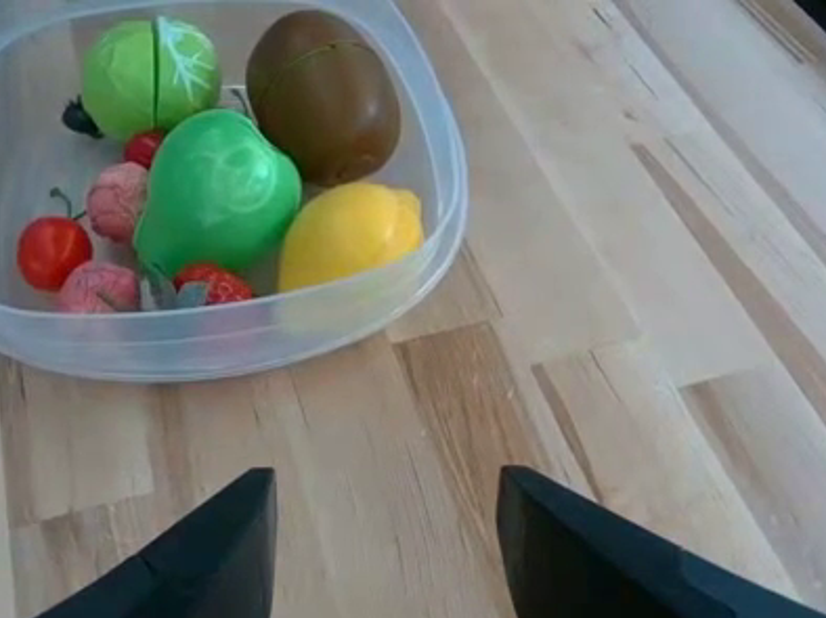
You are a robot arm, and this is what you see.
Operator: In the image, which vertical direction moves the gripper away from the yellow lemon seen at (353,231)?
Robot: down
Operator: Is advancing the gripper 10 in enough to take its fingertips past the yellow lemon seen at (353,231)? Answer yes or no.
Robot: Yes
